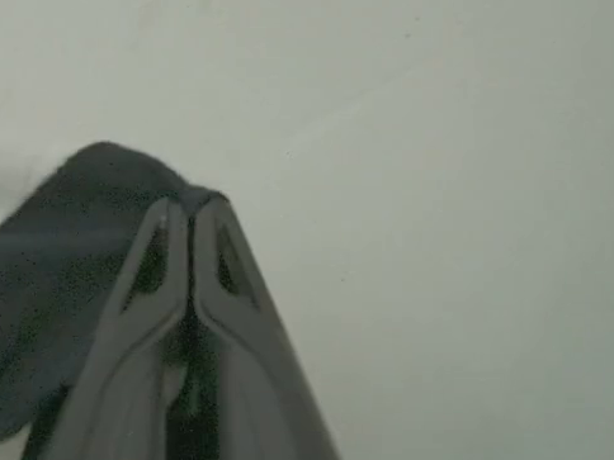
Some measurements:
The point at (596, 216) — depth? Round it.
9 inches
The point at (404, 264) — depth? Round it.
9 inches
The point at (513, 266) — depth? Round it.
9 inches
The point at (452, 439) — depth? Round it.
9 inches
The point at (584, 435) — depth? Round it.
9 inches
